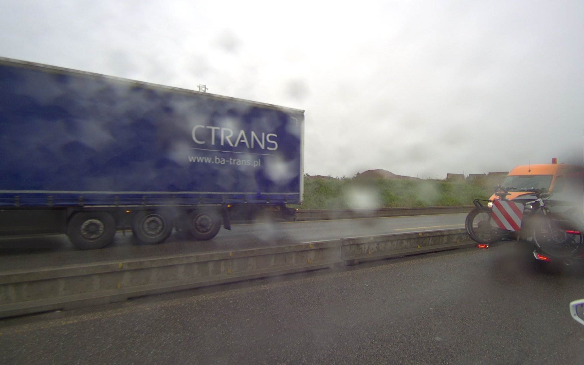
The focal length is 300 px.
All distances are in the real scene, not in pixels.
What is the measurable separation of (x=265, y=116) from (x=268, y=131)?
47cm

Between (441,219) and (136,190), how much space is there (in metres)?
7.00

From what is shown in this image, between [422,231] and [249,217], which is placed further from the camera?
[249,217]

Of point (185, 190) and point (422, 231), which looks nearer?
point (422, 231)

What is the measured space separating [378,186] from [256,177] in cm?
2095

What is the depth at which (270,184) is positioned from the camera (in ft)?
30.7

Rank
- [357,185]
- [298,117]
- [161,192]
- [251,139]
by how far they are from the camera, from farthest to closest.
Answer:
[357,185], [298,117], [251,139], [161,192]

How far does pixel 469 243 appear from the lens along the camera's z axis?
5529 mm

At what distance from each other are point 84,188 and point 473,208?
8318 mm

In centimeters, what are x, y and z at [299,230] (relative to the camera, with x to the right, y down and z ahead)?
(17, 145, 989)

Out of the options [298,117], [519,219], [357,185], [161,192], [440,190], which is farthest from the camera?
[357,185]

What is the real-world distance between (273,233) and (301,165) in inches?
94.6

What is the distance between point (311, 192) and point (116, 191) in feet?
18.7

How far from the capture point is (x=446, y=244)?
5.63 m

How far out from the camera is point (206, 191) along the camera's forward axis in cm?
838

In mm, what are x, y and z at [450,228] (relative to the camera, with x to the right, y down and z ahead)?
(2968, 803, 5685)

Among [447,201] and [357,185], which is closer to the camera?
[447,201]

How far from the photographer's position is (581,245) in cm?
479

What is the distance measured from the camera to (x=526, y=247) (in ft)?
16.4

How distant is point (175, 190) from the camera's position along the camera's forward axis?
7.94 meters

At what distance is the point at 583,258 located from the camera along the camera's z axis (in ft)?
15.3

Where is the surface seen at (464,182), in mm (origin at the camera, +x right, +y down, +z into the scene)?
(3164, -31, 5572)

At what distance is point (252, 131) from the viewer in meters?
9.03
